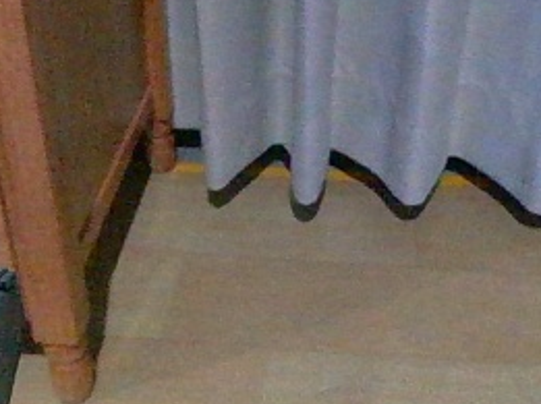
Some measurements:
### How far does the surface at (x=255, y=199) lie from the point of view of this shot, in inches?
Maybe 38.4 inches.

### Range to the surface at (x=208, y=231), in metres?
I'd estimate 0.933 metres.

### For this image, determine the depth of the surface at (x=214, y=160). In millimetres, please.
942 millimetres, roughly.

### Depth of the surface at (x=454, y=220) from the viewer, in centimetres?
Looks like 94.4 centimetres.

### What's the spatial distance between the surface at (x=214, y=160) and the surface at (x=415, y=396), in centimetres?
Looks like 34.8 centimetres.

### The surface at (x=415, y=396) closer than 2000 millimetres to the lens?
Yes.

